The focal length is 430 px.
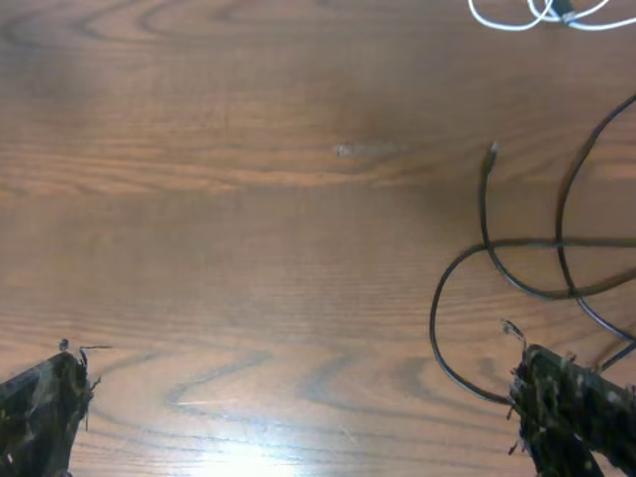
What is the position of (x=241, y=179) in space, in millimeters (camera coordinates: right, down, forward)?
(-88, -67, 487)

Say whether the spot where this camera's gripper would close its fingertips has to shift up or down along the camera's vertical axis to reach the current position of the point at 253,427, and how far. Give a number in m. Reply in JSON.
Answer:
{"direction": "down", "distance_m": 0.150}

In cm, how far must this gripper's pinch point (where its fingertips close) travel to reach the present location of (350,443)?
35.4

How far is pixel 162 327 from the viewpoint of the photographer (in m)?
0.446

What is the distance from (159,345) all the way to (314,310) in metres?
0.167

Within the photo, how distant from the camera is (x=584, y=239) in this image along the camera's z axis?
450 mm

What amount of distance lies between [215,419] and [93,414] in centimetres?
12.9

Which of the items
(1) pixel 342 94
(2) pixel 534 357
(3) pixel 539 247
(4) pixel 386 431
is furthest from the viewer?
(1) pixel 342 94

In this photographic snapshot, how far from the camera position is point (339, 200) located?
0.474 m

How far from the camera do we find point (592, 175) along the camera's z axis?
0.467 m

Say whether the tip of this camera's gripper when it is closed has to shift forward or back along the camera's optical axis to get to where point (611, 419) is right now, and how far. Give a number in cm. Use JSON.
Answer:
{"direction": "back", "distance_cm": 2.5}

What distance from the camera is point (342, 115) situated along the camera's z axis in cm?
50.2

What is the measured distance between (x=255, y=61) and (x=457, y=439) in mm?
472

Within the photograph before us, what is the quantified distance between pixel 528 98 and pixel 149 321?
0.485 m

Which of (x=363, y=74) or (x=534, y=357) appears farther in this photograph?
(x=363, y=74)

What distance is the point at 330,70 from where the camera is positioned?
1.703 ft

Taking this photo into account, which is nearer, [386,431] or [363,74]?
[386,431]

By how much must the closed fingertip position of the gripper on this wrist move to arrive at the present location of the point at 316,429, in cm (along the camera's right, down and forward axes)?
(0.4, 14.9, 31.9)

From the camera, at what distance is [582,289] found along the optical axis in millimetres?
437

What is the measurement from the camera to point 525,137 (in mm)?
483

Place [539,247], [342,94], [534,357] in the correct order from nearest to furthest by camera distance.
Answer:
[534,357], [539,247], [342,94]

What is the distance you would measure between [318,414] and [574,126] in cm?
40.8

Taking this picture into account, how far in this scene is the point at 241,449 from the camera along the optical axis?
16.19 inches

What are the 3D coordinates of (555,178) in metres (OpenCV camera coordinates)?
(0.250, -0.064, 0.469)

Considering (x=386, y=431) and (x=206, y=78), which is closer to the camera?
(x=386, y=431)

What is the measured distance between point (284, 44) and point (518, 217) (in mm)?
342

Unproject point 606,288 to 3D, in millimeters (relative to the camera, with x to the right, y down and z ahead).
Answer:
(280, 48, 435)
